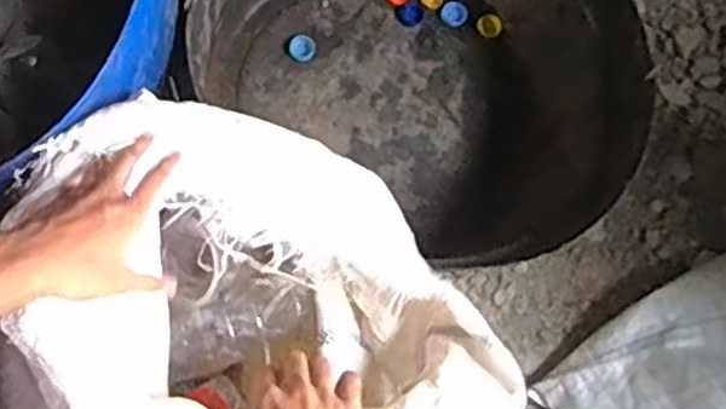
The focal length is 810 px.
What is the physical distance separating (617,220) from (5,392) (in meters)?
0.797

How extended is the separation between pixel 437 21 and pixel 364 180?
1.578 feet

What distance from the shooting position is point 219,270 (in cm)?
65.3

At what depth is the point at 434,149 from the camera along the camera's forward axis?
3.554 ft

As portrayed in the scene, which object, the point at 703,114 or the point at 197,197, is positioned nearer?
the point at 197,197

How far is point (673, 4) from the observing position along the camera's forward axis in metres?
1.203

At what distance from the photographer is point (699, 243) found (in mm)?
1125

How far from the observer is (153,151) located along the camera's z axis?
24.32 inches

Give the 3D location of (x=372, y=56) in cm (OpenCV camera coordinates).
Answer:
(0.9, -19.7, 108.4)

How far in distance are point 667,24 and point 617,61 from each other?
262 mm

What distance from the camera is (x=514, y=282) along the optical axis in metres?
1.097

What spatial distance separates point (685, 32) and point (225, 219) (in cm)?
80.1

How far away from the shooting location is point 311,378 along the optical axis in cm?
60.5

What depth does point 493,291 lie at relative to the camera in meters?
1.092

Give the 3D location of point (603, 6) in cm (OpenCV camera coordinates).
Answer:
(26.5, -22.9, 98.6)

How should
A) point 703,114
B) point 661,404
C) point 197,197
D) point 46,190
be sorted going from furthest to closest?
point 703,114, point 661,404, point 197,197, point 46,190

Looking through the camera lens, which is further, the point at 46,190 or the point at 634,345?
the point at 634,345

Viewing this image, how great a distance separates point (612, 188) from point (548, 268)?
219mm

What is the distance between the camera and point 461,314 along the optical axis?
67.2 cm

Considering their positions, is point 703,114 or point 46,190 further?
point 703,114

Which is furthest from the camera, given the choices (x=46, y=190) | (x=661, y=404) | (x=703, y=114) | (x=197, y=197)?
(x=703, y=114)

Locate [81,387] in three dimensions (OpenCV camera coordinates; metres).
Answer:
(-0.191, 0.125, 0.542)

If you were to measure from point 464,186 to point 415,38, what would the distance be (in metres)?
0.206
